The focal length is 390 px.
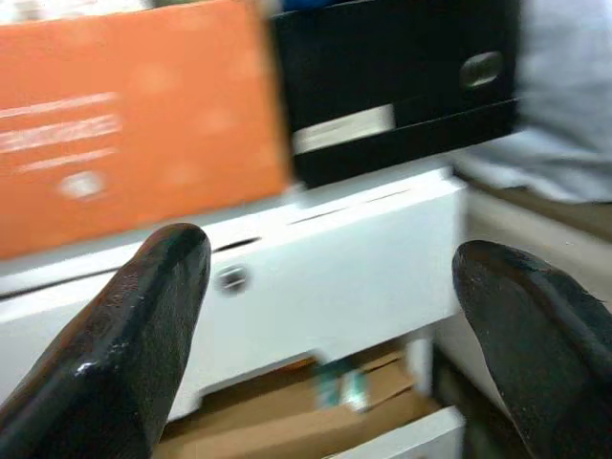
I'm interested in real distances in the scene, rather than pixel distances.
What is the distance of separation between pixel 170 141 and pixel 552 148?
32.7cm

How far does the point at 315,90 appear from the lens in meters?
0.26

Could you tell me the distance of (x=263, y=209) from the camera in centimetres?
30.4

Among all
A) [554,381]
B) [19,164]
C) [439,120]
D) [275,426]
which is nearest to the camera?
[554,381]

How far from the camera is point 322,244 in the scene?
312 mm

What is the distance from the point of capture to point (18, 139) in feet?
0.76

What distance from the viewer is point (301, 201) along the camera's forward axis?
31.1cm

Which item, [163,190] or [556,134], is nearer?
[163,190]

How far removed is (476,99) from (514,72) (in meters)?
0.04

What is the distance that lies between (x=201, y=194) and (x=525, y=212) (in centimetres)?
26.2

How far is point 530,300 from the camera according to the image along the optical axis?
0.228 feet

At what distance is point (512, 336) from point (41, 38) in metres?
0.27

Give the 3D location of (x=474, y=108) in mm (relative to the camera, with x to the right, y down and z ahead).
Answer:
(132, -97, 307)

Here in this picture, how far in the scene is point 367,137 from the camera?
28.9 centimetres

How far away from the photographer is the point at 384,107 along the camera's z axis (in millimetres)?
283

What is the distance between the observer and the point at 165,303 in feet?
0.23

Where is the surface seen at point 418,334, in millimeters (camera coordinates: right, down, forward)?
(126, 119, 447)

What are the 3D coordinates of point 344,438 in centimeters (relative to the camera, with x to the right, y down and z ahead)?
(4.3, 24.9, 46.4)

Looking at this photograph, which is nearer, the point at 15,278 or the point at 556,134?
the point at 15,278

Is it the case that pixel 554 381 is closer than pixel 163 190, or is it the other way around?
pixel 554 381

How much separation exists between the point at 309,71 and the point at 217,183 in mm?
99

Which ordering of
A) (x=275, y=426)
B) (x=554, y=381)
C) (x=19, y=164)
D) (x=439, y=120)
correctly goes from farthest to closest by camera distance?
(x=275, y=426)
(x=439, y=120)
(x=19, y=164)
(x=554, y=381)

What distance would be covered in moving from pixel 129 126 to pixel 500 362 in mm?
245
